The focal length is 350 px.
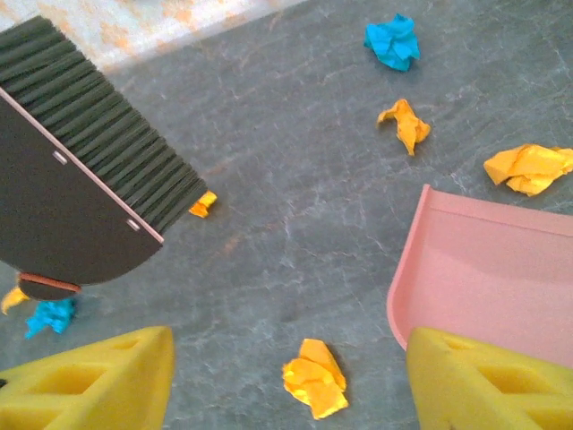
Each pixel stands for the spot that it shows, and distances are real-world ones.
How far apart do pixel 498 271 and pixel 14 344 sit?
1.686 ft

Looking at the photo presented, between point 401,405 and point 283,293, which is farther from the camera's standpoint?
point 283,293

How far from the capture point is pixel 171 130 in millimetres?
463

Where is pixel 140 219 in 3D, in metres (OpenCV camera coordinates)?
(-0.091, 0.004, 0.212)

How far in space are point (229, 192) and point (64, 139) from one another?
18.9cm

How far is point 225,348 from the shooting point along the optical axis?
0.294m

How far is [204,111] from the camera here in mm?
450

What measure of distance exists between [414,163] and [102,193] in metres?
0.233

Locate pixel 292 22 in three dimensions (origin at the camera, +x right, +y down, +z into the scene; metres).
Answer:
(0.003, -0.246, 0.452)

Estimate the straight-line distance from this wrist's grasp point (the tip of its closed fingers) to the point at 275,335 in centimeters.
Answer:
19.7

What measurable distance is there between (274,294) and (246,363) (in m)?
0.058

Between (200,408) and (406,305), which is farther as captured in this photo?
(200,408)

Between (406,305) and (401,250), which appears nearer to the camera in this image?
(406,305)

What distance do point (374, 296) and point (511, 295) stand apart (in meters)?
0.088

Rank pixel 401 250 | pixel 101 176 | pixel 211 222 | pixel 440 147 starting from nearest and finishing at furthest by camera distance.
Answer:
pixel 101 176 → pixel 401 250 → pixel 440 147 → pixel 211 222

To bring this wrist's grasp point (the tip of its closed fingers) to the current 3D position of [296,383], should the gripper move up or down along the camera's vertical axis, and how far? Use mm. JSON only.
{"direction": "down", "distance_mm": 84}

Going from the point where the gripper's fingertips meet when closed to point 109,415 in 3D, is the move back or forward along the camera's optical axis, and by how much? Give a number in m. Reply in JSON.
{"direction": "back", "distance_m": 0.031}

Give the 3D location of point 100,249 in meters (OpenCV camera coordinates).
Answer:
(-0.107, 0.021, 0.197)

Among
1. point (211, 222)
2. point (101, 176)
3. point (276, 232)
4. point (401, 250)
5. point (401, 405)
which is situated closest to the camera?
point (101, 176)

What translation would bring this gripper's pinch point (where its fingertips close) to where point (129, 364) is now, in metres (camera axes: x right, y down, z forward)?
(-0.033, -0.004, -0.023)

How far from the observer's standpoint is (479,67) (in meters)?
0.305

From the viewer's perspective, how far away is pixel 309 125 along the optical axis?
36.1 cm

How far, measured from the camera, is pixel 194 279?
339 mm

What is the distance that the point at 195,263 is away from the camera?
34.7 centimetres

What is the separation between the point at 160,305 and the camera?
1.125 ft

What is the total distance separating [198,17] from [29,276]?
49.8 centimetres

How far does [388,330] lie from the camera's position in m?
0.246
